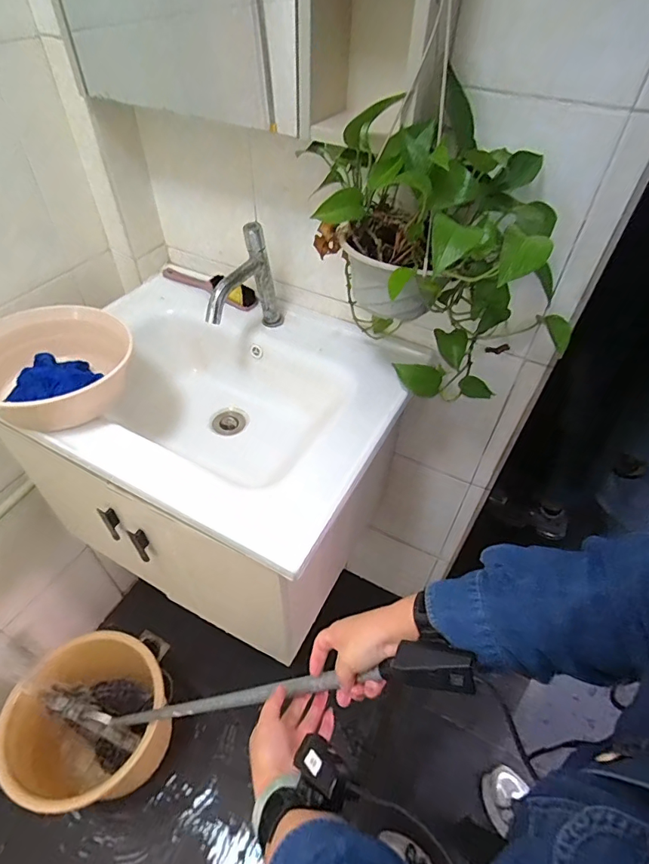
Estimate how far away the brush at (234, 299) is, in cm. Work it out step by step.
Edges: (165, 266), (256, 305)
True span across the line of sight ≈ 20.3 cm
Span in the image = sqrt((256 - 165)^2 + (305 - 266)^2) = 99 px
Focal length ≈ 460 px
Depth = focal length * true span / span in the image = 460 * 20.3 / 99 = 94.3 cm
